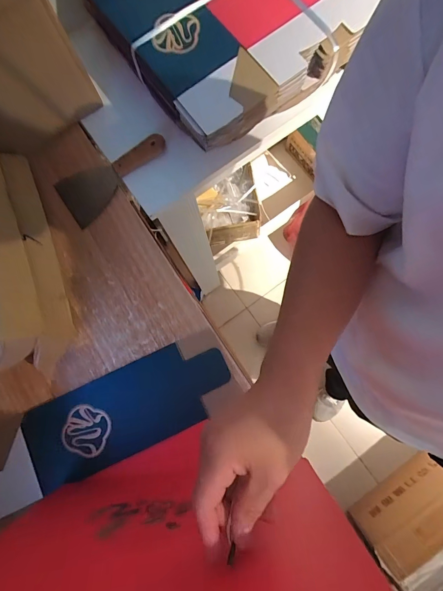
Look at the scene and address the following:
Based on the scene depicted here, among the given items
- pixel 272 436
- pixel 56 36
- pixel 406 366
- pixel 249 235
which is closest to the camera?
pixel 272 436

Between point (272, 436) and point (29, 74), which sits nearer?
point (272, 436)

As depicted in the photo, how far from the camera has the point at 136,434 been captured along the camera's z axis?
1.427ft

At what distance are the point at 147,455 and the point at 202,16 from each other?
2.038ft

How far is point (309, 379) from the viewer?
24.6 centimetres

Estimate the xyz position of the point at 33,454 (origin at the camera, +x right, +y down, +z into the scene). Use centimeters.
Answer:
(-26.5, 22.4, 44.0)

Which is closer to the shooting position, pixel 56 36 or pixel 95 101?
pixel 56 36

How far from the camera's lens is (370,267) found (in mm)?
310

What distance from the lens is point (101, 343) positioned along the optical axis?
470 millimetres

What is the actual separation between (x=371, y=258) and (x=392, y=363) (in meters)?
0.10

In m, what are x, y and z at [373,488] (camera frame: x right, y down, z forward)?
(0.550, 0.701, 1.133)

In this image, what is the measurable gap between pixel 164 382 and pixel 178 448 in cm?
9.1

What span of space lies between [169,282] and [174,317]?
0.06m

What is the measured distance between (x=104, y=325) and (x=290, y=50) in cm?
49.7

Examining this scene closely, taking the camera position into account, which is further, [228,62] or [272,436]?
[228,62]

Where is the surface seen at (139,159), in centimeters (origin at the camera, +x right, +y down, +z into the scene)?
(-13.2, -21.8, 50.2)

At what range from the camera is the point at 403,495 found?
1009mm

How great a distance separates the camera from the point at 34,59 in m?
0.42

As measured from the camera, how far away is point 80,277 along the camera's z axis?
0.49 m

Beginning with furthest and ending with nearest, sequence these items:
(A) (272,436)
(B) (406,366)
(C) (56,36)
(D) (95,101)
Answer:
(D) (95,101), (C) (56,36), (B) (406,366), (A) (272,436)

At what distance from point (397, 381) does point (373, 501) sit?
1053mm

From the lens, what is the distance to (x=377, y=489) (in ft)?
3.63

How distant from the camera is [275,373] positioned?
0.810 ft
